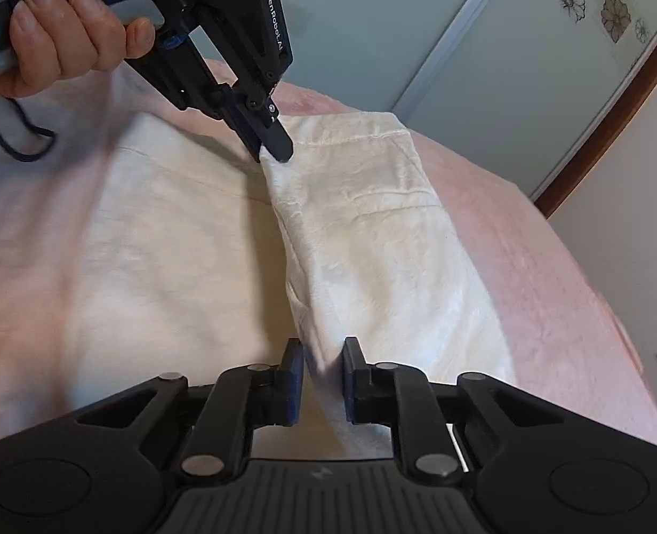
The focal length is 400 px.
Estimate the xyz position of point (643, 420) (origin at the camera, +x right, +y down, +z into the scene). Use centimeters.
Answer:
(44.0, 21.8, 39.7)

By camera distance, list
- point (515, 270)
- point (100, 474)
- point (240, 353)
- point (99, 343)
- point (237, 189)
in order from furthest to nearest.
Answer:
point (515, 270) > point (237, 189) > point (240, 353) > point (99, 343) > point (100, 474)

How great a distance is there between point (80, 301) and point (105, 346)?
0.084ft

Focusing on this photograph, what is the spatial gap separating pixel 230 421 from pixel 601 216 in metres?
1.63

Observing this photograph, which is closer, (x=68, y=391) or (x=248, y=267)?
(x=68, y=391)

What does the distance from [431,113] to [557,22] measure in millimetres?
505

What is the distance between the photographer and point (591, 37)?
0.91m

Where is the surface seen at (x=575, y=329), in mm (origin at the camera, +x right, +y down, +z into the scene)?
(319, 83, 442)

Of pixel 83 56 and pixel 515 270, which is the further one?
pixel 515 270

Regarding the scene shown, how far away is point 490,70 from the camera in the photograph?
966 millimetres

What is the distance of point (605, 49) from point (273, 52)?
4.442ft

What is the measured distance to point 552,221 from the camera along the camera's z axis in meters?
1.46

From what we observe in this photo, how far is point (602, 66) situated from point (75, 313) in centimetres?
153.8

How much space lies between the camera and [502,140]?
46.56 inches

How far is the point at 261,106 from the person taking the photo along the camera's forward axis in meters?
0.25

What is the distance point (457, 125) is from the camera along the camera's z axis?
1.09m

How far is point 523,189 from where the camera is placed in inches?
55.27

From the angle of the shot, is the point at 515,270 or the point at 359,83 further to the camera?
the point at 359,83

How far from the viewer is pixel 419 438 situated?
6.6 centimetres

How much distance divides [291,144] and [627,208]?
146.8 cm

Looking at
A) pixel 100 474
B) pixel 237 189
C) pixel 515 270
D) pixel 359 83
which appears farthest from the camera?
pixel 359 83

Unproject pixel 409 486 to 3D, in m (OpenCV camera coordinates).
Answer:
(0.012, 0.033, 0.053)

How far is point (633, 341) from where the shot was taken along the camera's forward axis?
1.08 m
